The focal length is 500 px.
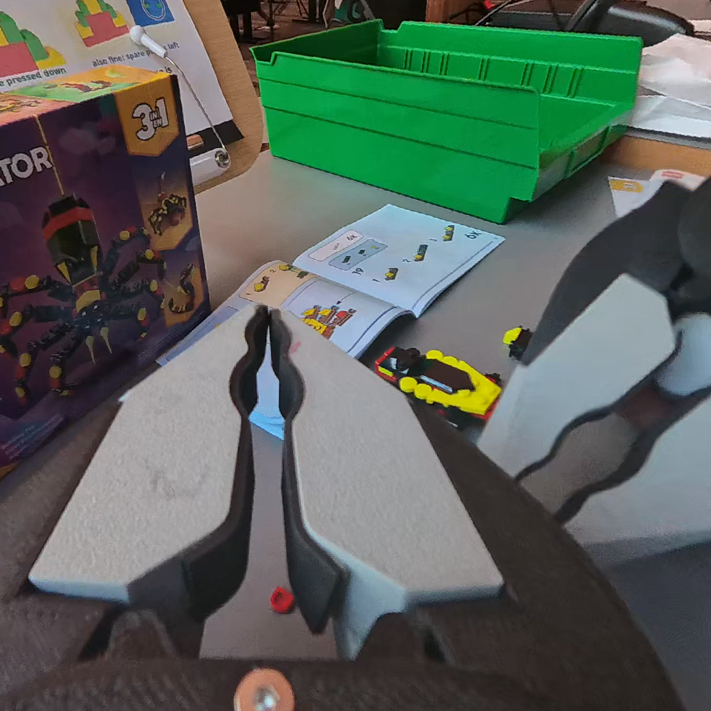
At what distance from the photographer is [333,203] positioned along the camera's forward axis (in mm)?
447

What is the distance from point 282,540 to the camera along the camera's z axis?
0.20 metres

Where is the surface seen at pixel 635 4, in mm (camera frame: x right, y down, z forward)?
(343, -447, 710)

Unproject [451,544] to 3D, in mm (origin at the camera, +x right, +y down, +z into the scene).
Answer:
(12, 26, 73)

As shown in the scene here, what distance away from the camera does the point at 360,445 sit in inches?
3.43

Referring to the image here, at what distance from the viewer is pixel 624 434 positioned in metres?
0.26

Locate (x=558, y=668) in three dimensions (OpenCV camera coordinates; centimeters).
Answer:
(2.2, 3.5, 6.1)

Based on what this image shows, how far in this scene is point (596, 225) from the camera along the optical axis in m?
0.43

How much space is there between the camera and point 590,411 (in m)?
0.16

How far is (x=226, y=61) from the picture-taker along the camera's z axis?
1.163ft

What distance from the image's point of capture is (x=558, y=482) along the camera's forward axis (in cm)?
23.6

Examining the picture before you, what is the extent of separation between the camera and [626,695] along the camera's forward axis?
0.197ft
